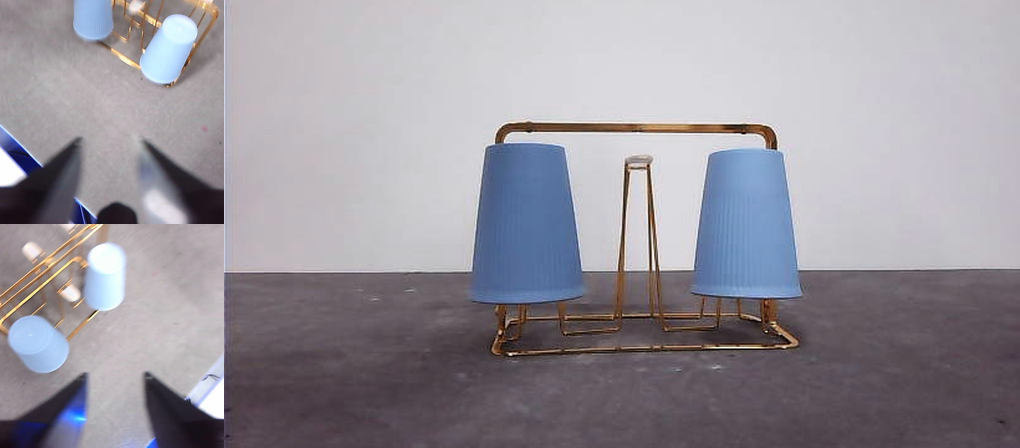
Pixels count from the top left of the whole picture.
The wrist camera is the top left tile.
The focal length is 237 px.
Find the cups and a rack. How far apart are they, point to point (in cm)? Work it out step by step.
Cups: pixel (92, 6), depth ~ 39.9 cm
Rack: pixel (122, 56), depth ~ 51.4 cm
Gap in the image plane ~ 8.5 cm
Depth gap = 51.4 - 39.9 = 11.5 cm
Total distance = sqrt(gap in the image plane**2 + depth gap**2) = sqrt(8.5**2 + 11.5**2) = 14.3 cm
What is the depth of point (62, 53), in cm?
51.0
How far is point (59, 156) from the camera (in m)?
0.102
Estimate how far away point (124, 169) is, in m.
0.429
